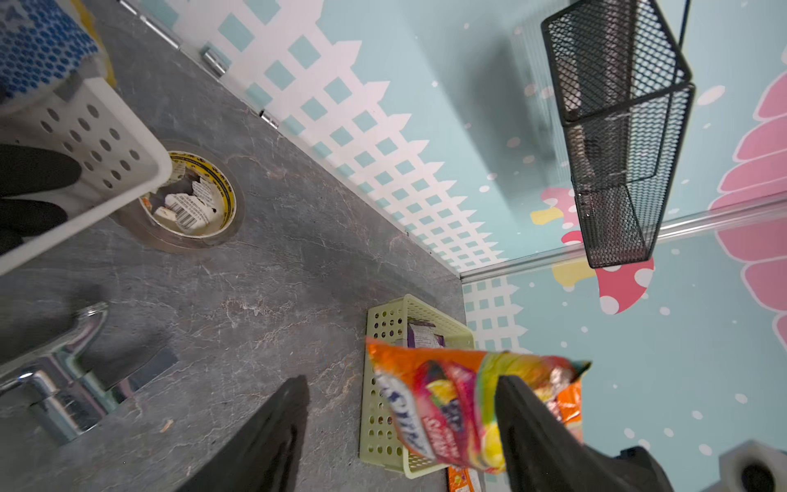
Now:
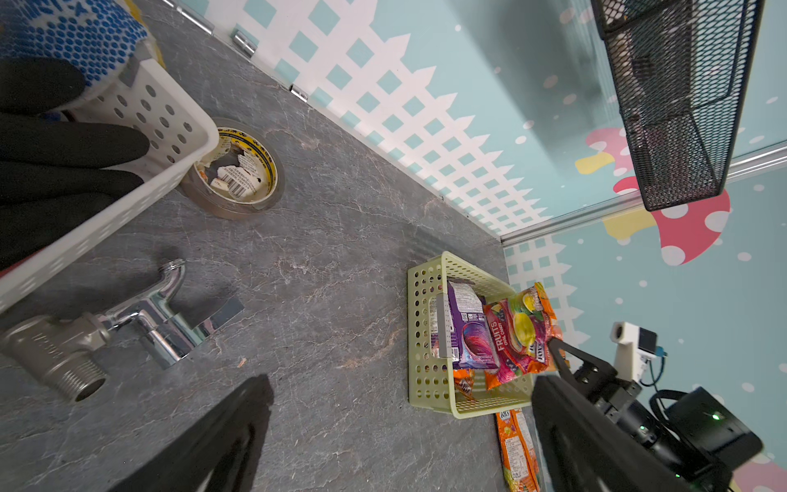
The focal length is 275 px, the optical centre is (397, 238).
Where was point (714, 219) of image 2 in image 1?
[641, 275]
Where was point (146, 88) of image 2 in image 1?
[88, 108]
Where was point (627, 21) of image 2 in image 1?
[584, 115]
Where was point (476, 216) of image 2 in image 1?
[438, 252]
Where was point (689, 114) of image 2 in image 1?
[624, 186]
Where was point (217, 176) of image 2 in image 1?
[163, 204]
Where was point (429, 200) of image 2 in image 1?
[394, 236]
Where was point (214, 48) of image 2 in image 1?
[179, 64]
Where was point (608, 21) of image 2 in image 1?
[567, 110]
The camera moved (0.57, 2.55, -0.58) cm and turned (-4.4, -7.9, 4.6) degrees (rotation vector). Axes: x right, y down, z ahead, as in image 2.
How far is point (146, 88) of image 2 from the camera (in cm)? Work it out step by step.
Match in image 1: (88, 108)
Lens distortion: small, but non-square pixels can throw off triangulation
Depth by eye: about 19.8 cm
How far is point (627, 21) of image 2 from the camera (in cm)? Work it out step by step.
Match in image 1: (584, 115)
Lens distortion: small, but non-square pixels can throw off triangulation
Depth by eye: about 22.3 cm
